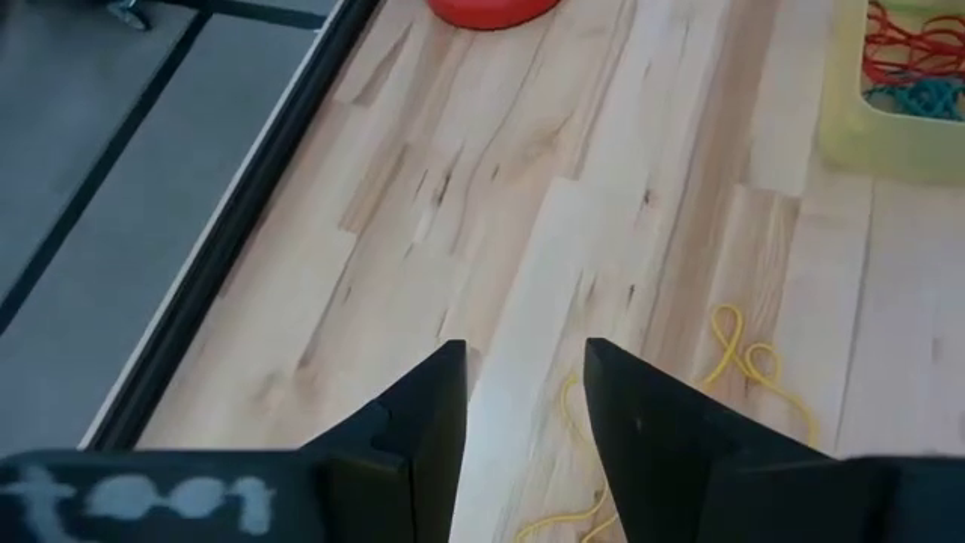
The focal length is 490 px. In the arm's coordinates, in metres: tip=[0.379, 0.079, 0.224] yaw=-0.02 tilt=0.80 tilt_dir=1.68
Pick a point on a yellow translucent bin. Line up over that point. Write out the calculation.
Yellow translucent bin: pixel (906, 148)
Where the gripper would land: (550, 455)
Gap right in the picture ≈ 0.237 m
Gap up in the picture ≈ 0.175 m
Picture right, in the arm's axes = (cos(yaw), sin(yaw)) = (cos(-0.02), sin(-0.02)) = (1.000, -0.020)
Picture up, in the arm's axes = (-sin(yaw), cos(yaw)) = (0.020, 1.000)
Move = gap right * picture right + gap up * picture up = 0.237 * (1.000, -0.020) + 0.175 * (0.020, 1.000) = (0.240, 0.170) m
Target = tip + move = (0.379, 0.079) + (0.240, 0.170) = (0.619, 0.249) m
Distance to move = sqrt(0.240^2 + 0.170^2) = 0.294 m
Lined up already (within 0.02 m)? 0.294 >= 0.02, so no
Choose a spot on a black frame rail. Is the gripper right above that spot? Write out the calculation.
Black frame rail: pixel (115, 436)
Where the gripper would land: (550, 455)
Gap right in the picture ≈ -0.314 m
Gap up in the picture ≈ 0.015 m
Picture right, in the arm's axes = (cos(yaw), sin(yaw)) = (cos(-0.02), sin(-0.02)) = (1.000, -0.020)
Picture up, in the arm's axes = (-sin(yaw), cos(yaw)) = (0.020, 1.000)
Move = gap right * picture right + gap up * picture up = -0.314 * (1.000, -0.020) + 0.015 * (0.020, 1.000) = (-0.314, 0.021) m
Target = tip + move = (0.379, 0.079) + (-0.314, 0.021) = (0.065, 0.100) m
Distance to move = sqrt((-0.314)^2 + 0.021^2) = 0.315 m
Lined up (within 0.02 m)? 0.315 >= 0.02, so no
